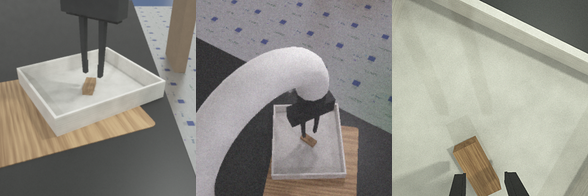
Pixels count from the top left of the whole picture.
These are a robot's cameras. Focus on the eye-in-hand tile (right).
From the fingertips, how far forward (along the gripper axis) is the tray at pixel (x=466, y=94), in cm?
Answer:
3.3
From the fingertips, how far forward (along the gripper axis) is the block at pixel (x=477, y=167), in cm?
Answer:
1.8
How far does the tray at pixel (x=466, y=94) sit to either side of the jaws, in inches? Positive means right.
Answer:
-0.6
